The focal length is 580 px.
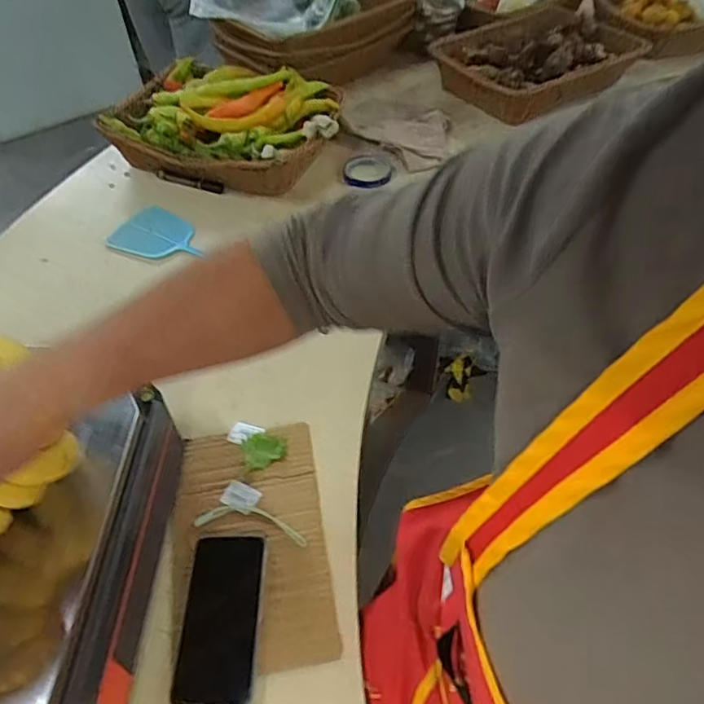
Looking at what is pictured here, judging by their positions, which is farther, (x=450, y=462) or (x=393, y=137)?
(x=450, y=462)

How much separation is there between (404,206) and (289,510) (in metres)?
0.418

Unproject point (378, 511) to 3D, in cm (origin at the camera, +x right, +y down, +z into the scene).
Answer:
(7.1, 42.5, 154.1)

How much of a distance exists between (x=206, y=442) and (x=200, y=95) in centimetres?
70.0

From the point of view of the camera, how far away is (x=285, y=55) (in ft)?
3.755

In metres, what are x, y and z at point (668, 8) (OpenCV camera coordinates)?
(0.862, -0.935, 1.573)

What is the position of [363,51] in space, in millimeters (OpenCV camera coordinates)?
(24, -648, 1246)

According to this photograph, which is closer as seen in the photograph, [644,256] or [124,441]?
[644,256]

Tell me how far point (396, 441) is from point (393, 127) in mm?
845

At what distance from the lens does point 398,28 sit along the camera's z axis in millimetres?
1314

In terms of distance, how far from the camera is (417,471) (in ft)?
5.087

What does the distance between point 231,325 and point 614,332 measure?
256 mm

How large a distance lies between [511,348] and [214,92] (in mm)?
1033

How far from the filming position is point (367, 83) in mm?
1299

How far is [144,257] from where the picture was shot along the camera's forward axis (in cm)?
93.5

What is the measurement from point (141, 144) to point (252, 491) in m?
0.671

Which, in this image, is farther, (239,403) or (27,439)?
(239,403)

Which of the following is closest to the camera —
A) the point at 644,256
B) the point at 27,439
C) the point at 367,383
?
the point at 644,256

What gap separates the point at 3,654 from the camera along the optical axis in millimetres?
461

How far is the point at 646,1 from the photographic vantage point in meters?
1.587

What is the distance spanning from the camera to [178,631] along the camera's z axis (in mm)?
563

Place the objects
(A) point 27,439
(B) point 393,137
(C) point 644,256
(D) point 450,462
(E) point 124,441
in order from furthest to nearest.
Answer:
(D) point 450,462 > (B) point 393,137 > (E) point 124,441 > (A) point 27,439 > (C) point 644,256

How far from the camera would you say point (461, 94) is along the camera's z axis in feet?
3.812
